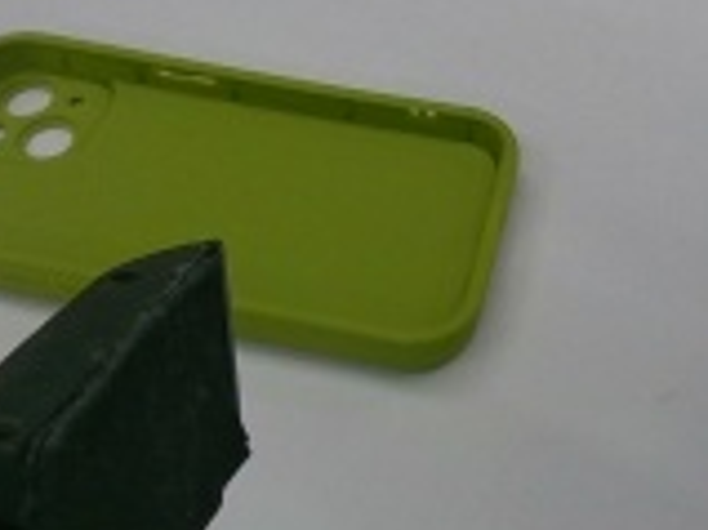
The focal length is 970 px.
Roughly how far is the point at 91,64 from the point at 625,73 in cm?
15.1

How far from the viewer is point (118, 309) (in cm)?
8.7

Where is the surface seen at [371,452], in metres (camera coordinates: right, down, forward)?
(0.005, 0.040, 0.210)

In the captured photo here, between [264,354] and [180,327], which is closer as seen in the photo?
[180,327]

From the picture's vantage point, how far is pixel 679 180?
9.74 inches

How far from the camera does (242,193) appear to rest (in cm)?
25.6

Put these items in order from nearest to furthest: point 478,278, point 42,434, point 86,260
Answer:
point 42,434 < point 478,278 < point 86,260

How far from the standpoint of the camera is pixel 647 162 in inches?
9.95

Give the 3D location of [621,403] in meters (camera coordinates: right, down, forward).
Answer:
(0.059, 0.031, 0.210)

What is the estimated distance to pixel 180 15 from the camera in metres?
0.30

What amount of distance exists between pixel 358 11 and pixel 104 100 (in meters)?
0.08

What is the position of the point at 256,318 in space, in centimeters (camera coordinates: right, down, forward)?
(-2.1, 1.2, 22.4)

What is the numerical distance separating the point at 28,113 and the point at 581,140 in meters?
0.15

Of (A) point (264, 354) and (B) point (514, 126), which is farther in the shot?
(B) point (514, 126)

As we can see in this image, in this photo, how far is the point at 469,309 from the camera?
0.716ft

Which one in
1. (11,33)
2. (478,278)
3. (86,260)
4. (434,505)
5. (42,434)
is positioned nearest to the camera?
(42,434)

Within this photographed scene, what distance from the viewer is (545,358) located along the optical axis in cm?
21.9

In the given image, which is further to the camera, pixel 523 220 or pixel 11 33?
pixel 11 33

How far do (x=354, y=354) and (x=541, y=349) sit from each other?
0.140 ft

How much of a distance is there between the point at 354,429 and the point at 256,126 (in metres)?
0.10

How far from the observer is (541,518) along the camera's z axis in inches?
7.73

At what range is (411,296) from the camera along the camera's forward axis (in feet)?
0.76

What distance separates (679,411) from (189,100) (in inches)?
6.21
